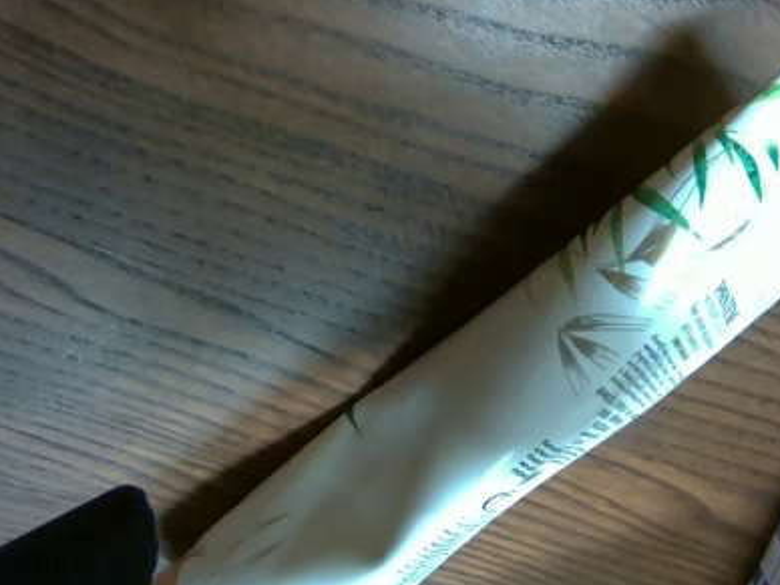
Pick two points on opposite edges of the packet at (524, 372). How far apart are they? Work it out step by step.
Real span ≈ 3.7 cm
Opposite edges: (479, 315), (586, 449)
Apparent span = √((586 - 479)² + (449 - 315)²) = 171 px
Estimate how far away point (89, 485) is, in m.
0.175
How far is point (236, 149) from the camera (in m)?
0.141
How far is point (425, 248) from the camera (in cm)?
15.9
